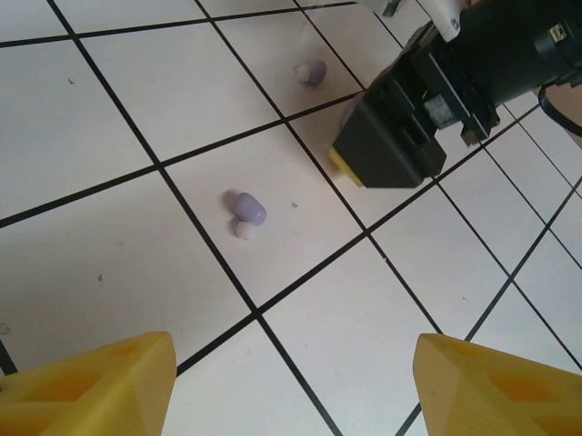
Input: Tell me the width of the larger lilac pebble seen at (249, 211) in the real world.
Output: About 1.4 centimetres.
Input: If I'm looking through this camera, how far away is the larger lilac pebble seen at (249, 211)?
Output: About 20.3 centimetres.
